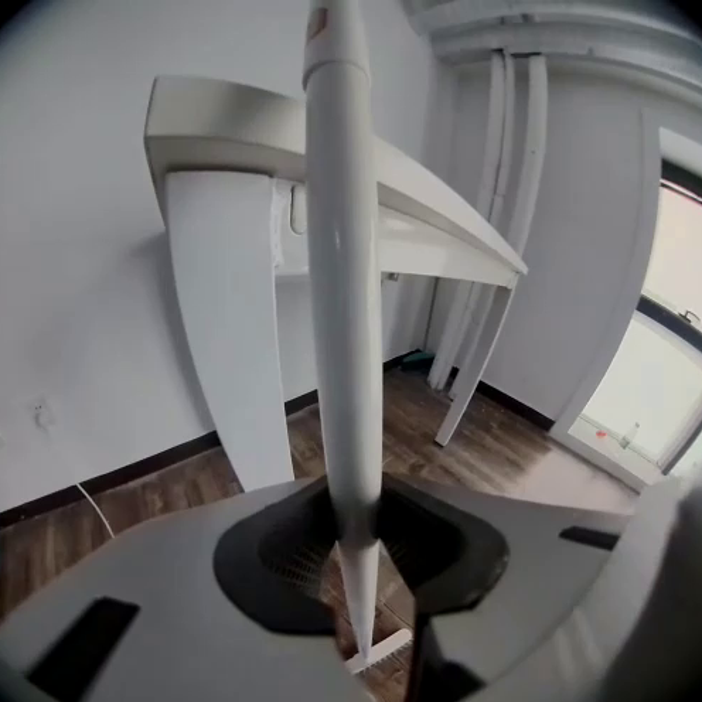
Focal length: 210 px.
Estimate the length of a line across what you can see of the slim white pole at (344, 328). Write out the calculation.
Real size: about 1.8 cm
Edges: (314, 330), (379, 327)
Size in the image = sqrt((379 - 314)^2 + (330 - 327)^2) = 65 px
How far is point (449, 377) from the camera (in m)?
1.327
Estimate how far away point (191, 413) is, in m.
0.624
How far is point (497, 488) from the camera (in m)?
0.687
